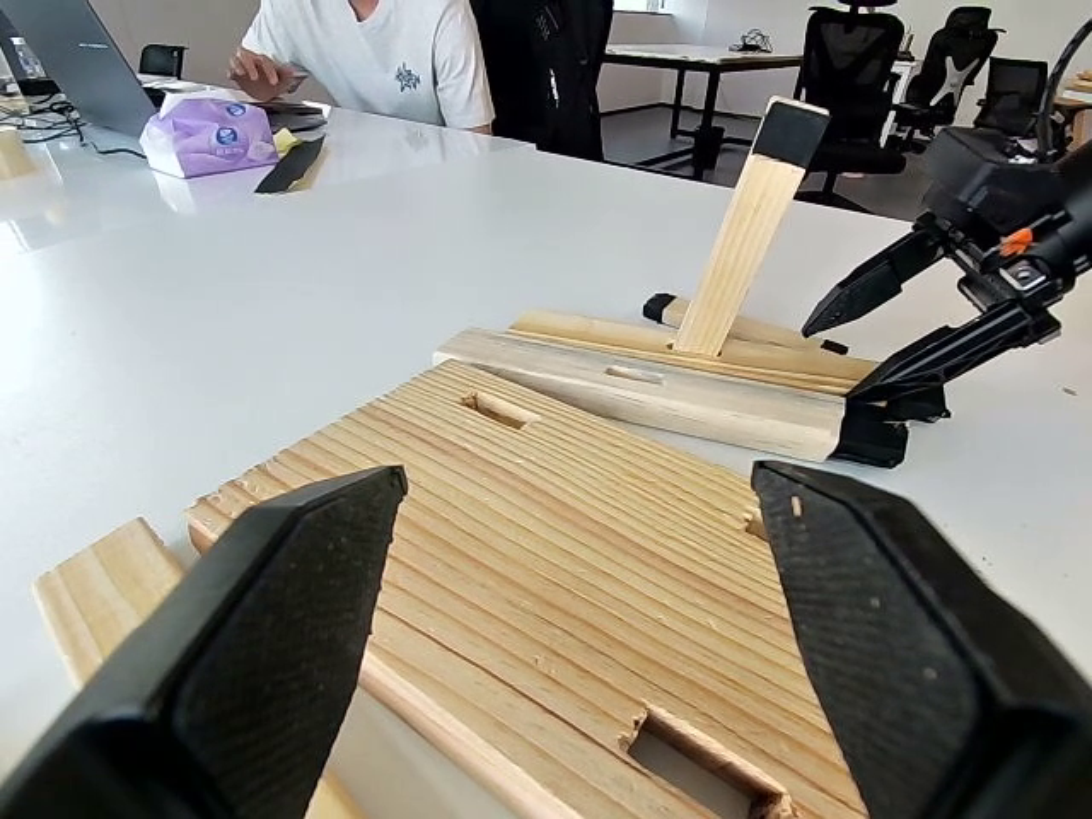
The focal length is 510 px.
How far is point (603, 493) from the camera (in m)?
0.203
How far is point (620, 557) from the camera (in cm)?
17.8
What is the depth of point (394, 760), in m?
0.147
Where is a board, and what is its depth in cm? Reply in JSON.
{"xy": [582, 598], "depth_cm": 16.4}
